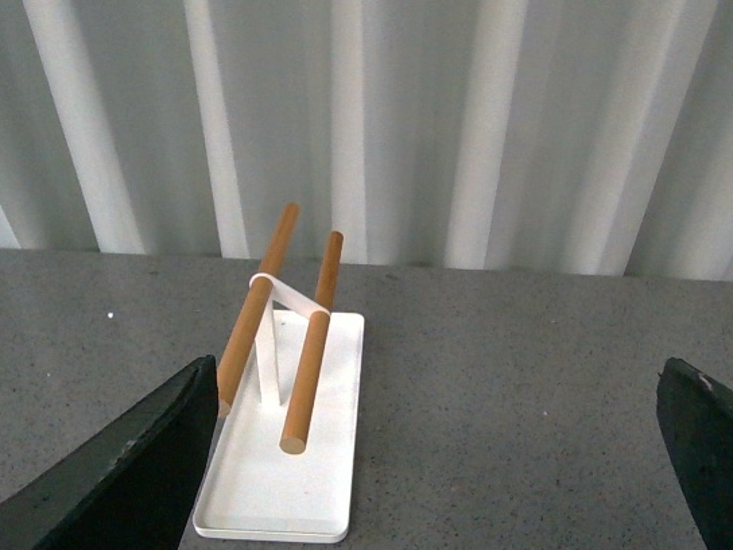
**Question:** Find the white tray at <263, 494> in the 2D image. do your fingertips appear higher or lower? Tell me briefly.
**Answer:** The fingertips are higher in the 2D image.

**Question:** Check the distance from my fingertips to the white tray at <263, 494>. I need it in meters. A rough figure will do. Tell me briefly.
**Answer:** The white tray at <263, 494> lies roughly 0.34 m from the fingertips.

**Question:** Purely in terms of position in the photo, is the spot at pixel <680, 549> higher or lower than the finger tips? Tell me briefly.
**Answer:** In the photo, the spot at pixel <680, 549> appears lower than the finger tips.

